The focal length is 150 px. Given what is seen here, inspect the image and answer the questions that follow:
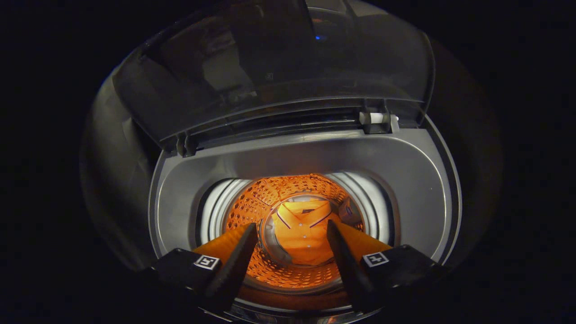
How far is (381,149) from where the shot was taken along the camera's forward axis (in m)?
0.12

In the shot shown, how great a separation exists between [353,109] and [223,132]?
0.14 meters

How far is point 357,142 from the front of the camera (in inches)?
4.78

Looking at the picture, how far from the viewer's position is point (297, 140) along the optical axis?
13.0 centimetres

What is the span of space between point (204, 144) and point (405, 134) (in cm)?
22.4

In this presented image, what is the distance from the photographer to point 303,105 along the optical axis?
0.397 ft

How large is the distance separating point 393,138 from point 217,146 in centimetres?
18.1

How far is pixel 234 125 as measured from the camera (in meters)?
0.14

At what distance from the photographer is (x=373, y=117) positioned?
0.354ft

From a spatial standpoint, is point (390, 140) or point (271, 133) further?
point (271, 133)

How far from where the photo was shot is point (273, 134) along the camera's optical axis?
0.14 metres

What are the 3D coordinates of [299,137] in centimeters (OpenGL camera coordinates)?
(0.6, 3.1, -13.0)

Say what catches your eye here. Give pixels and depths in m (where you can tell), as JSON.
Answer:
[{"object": "darker hinge", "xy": [185, 145], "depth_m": 0.147}, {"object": "smoky transparent lid", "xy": [279, 67]}, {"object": "orange polo shirt", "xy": [302, 234]}, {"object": "perforated drum", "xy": [252, 207]}, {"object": "top-loading washing machine", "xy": [310, 157]}]

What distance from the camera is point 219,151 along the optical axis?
0.15 m

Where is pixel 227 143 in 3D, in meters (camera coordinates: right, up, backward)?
(-0.070, 0.030, -0.150)

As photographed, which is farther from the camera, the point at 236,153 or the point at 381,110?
the point at 236,153

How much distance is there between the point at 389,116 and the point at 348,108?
0.04 m

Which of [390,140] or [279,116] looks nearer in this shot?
[390,140]
